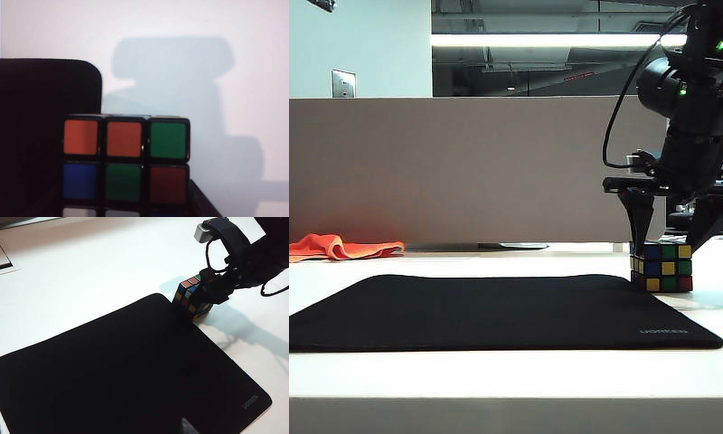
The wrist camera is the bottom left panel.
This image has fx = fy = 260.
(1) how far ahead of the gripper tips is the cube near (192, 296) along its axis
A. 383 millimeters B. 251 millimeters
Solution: A. 383 millimeters
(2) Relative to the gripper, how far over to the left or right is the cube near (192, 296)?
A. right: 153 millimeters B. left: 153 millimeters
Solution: A. right: 153 millimeters
